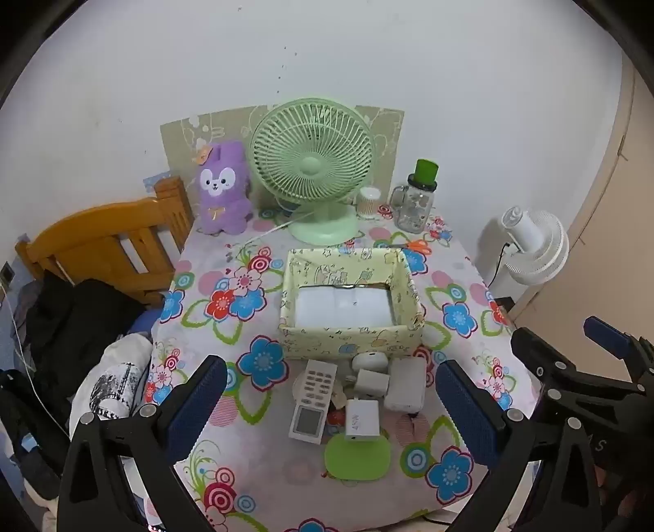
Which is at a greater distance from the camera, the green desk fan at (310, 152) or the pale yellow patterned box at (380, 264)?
The pale yellow patterned box.
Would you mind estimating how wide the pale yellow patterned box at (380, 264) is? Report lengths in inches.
7.8 in.
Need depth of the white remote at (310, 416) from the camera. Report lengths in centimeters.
30.2 cm.
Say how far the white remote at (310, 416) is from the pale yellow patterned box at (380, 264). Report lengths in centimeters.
27.0 cm.
